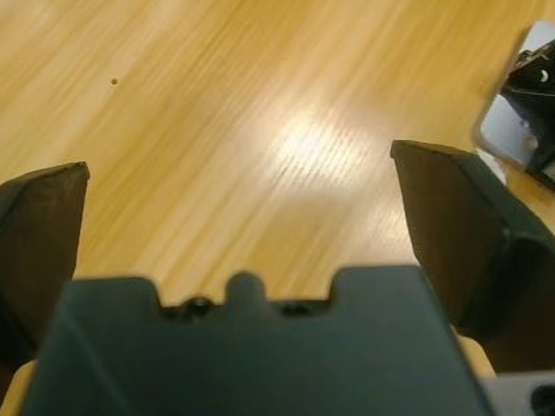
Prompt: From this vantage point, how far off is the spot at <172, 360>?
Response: 1.9 inches

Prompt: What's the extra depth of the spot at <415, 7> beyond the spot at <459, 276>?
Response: 7.9 inches

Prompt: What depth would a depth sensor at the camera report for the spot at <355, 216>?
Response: 10.4 inches

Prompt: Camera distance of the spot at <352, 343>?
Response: 2.0 inches

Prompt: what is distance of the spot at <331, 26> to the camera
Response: 10.9 inches

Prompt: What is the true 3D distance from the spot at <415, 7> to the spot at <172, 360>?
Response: 12.4 inches

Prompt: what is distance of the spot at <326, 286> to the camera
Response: 10.0 inches

